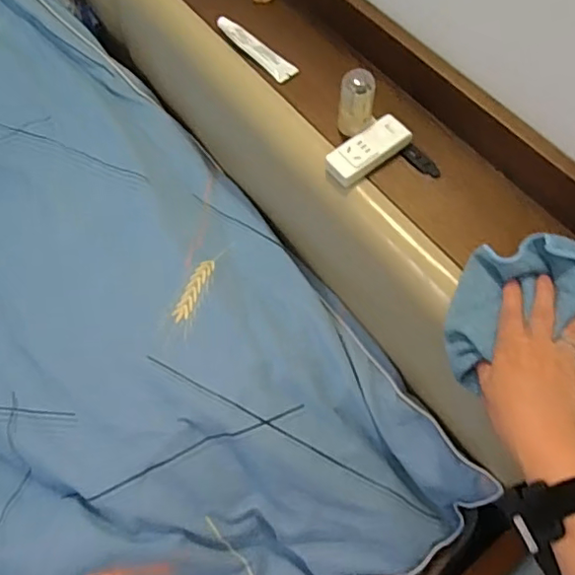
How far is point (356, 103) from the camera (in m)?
0.593
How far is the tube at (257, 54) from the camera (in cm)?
70.3
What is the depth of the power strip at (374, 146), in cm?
60.9
